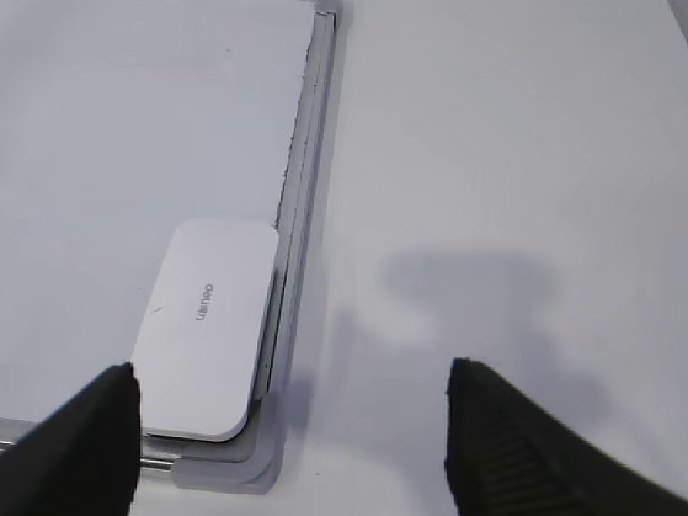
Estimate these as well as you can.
> To bring the eraser at [209, 325] to the middle of the view, should the viewport pan right or left?
left
> If the image were mistakenly rotated 180 degrees, which side of centre would the eraser at [209, 325] land on, left or right?
right
> Laying a cloth over one half of the frame, left or right, which half leaves the part of the blackboard at [86, 148] covered?
left
